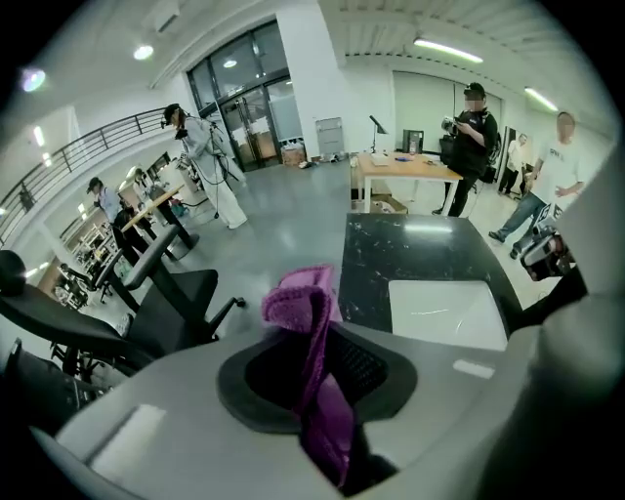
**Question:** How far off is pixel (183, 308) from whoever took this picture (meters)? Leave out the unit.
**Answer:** 0.37

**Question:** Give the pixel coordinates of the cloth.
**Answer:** (314, 332)

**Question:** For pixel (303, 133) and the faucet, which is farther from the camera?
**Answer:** not found

